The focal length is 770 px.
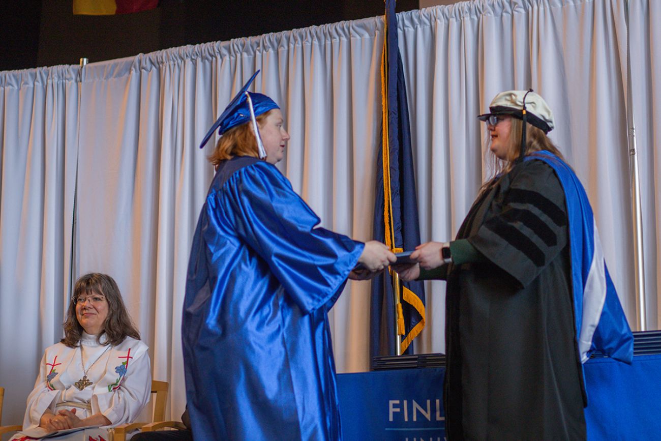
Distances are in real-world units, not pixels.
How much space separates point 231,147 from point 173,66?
225 centimetres

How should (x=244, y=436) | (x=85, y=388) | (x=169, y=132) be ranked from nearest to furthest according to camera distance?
(x=244, y=436) < (x=85, y=388) < (x=169, y=132)

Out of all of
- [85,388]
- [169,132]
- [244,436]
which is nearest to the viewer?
[244,436]

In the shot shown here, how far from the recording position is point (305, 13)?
4805 mm

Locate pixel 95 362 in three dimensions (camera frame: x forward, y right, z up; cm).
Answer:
(394, -120, -73)

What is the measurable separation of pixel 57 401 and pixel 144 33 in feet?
8.40

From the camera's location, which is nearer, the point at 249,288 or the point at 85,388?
the point at 249,288

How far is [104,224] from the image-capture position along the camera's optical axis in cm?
481

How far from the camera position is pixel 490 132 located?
3.02 metres

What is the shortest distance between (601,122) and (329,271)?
191 centimetres

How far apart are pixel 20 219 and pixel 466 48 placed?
3050 millimetres

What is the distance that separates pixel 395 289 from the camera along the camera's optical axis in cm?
389

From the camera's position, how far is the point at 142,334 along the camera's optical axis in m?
4.64

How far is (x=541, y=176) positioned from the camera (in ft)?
8.62

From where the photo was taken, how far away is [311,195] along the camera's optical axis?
4309 mm

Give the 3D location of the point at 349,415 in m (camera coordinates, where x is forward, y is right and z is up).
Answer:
(3.04, 0.07, -0.77)

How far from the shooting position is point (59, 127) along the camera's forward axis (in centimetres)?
506

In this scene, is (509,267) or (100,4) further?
(100,4)

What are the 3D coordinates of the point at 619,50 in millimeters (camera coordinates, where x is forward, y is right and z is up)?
(3783, 1422, 835)

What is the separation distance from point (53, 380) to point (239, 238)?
191 centimetres

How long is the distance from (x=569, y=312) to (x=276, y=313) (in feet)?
3.14

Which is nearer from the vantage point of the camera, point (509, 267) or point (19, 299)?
point (509, 267)

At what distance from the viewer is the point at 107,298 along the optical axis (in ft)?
13.4
